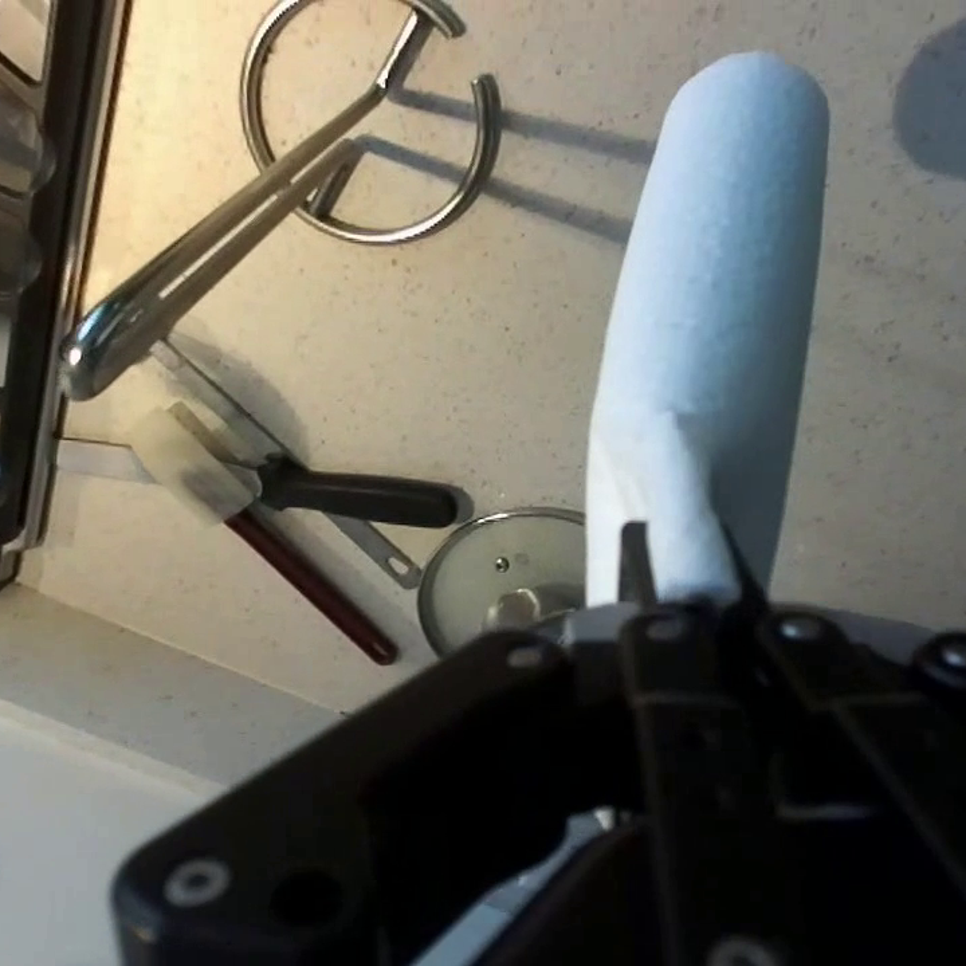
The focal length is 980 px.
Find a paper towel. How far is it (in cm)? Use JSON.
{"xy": [690, 454], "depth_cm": 16.7}
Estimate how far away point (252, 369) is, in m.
0.623
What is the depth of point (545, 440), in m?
0.618
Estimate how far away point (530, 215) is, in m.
0.545
